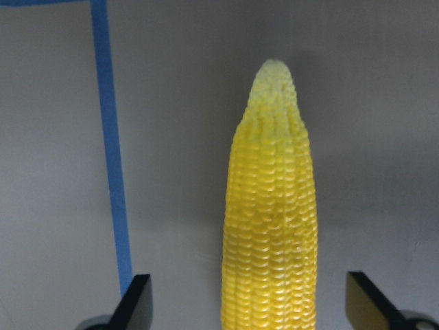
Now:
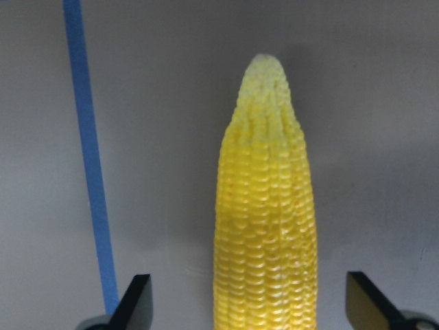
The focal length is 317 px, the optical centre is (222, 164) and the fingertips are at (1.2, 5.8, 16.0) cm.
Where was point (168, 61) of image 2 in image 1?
[185, 64]
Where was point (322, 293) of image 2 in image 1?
[321, 280]
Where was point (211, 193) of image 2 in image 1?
[222, 184]
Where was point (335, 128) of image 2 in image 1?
[336, 128]
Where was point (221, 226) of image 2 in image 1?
[231, 214]
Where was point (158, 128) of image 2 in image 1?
[174, 125]
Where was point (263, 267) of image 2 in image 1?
[268, 250]
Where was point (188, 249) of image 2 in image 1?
[199, 236]
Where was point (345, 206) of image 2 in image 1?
[344, 200]
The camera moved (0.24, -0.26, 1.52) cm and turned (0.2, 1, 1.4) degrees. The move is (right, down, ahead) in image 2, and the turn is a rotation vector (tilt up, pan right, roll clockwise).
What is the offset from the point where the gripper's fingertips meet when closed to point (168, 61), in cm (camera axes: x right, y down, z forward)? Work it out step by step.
Match in image 1: (185, 64)
Lens distortion: small
Without the rotation = (185, 64) rotated by (-0.2, -1, -1.4) degrees = (177, 66)
Shift in x = 177 − 168 = 9 px, too small to triangulate
Depth by eye ≈ 16.2 cm
Right of the camera = (x − centre x) × depth / focal length = (168 − 222) × 16.2 / 317 = -2.8 cm
Down from the camera = (y − centre y) × depth / focal length = (61 − 164) × 16.2 / 317 = -5.3 cm
Offset = (right, down, depth) − fingertips = (-2.8, -5.3, 16.2) − (1.2, 5.8, 16.0) = (-4.0, -11.1, 0.2) cm
Would the fingertips close on that exact spot? no
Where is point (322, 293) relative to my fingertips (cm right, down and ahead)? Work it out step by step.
Match in image 1: (321, 280)
Lens distortion: small
Without the rotation = (321, 280) rotated by (-0.2, -1, -1.4) degrees = (318, 278)
Shift in y = 278 − 293 = -15 px
Pixels from centre = 278 − 164 = 114 px
Depth = (focal length × move down − pixels from centre × move ahead) / shift = (317 × (-0.26) − 114 × 1.52) / (-15) = (-82.42 − 173.28) / (-15) = -255.7 / (-15) = 17.0 cm
Right of the camera = (x − centre x) × depth / focal length = (322 − 222) × 17.0 / 317 = 5.4 cm
Down from the camera = (y − centre y) × depth / focal length = (293 − 164) × 17.0 / 317 = 6.9 cm
Offset = (right, down, depth) − fingertips = (5.4, 6.9, 17.0) − (1.2, 5.8, 16.0) = (4.2, 1.1, 1.0) cm
Would the fingertips close on that exact spot? maybe
